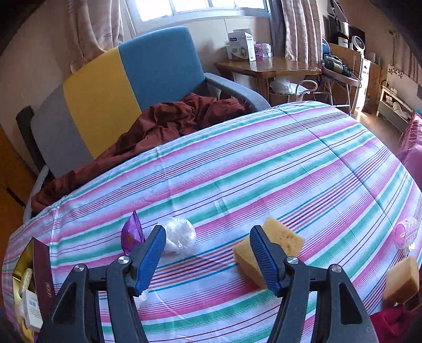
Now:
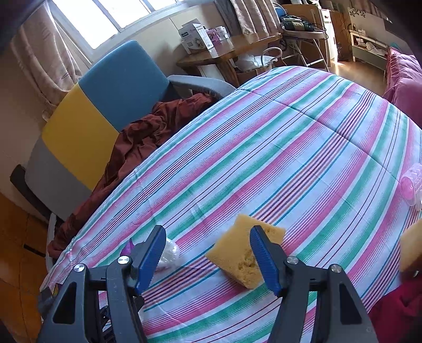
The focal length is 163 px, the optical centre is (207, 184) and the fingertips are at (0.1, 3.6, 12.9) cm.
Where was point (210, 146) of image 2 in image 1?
[243, 149]
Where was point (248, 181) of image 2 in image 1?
[275, 191]
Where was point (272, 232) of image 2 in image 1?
[295, 239]
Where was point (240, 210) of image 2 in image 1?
[264, 215]
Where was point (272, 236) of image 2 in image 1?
[295, 243]
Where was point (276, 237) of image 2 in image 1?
[298, 245]
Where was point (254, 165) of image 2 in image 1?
[282, 179]
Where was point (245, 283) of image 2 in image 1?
[259, 283]
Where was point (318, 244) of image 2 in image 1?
[325, 260]
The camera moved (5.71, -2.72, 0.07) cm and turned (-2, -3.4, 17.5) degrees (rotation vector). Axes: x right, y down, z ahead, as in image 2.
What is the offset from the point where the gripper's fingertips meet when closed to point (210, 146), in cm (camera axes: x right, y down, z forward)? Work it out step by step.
In image 1: (243, 149)
Lens distortion: small
Corrected for the turn = (243, 149) rotated by (2, 3.4, -17.5) degrees = (240, 132)
Disparity in x = 240 - 210 = 30 px
Pixels from centre = 240 - 207 = 33 px
Depth = (focal length · move right - pixels from centre · move ahead) / disparity = (163 · 5.71 - 33 · 0.07) / 30 = (930.73 - 2.31) / 30 = 928.42 / 30 = 30.9 cm
Right of the camera ≈ 0.6 cm
Down from the camera ≈ -7.4 cm
Offset = (right, down, depth) - fingertips = (0.6, -7.4, 30.9) - (0.1, 3.6, 12.9) = (0.5, -11.0, 18.0) cm
Would the fingertips close on that exact spot? no
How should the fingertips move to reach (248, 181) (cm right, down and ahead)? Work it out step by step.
In image 1: (275, 191)
Lens distortion: too large to triangulate
Depth by eye ≈ 23.0 cm
Right of the camera ≈ 6.0 cm
Down from the camera ≈ -0.5 cm
Offset = (right, down, depth) - fingertips = (6.0, -0.5, 23.0) - (0.1, 3.6, 12.9) = (5.9, -4.1, 10.1) cm
Would the fingertips close on that exact spot? no
